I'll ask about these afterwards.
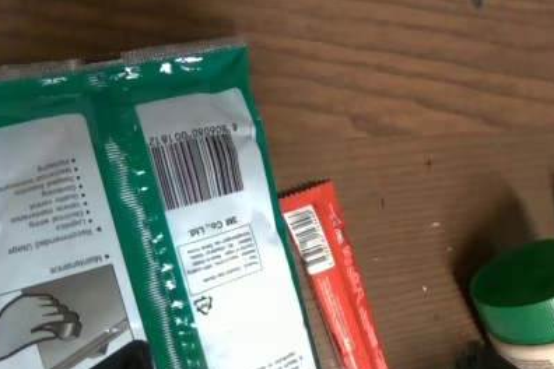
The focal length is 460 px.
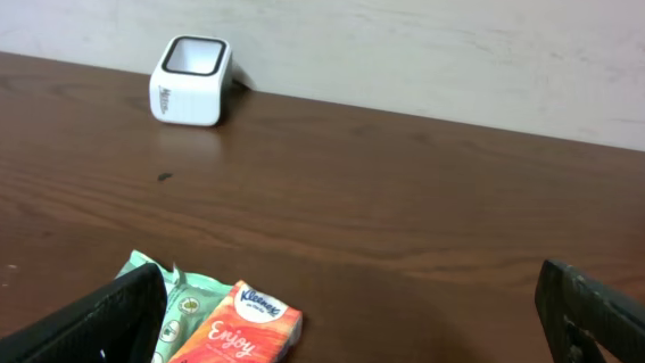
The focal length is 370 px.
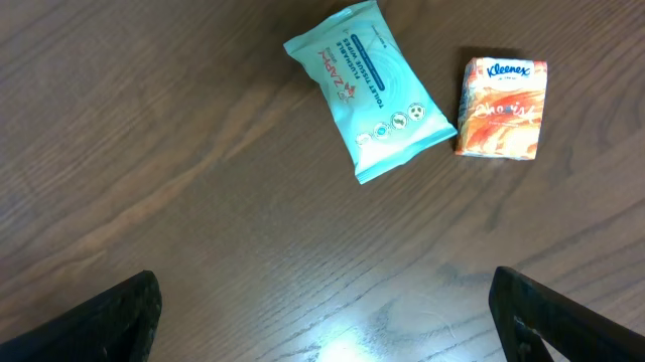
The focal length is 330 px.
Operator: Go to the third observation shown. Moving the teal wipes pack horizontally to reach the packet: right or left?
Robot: Right.
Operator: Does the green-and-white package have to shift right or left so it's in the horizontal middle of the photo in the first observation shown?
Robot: Right.
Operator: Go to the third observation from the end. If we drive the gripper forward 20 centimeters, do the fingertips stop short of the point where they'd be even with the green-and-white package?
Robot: No.
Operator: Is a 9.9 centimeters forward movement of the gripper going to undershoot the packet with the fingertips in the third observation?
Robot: Yes.
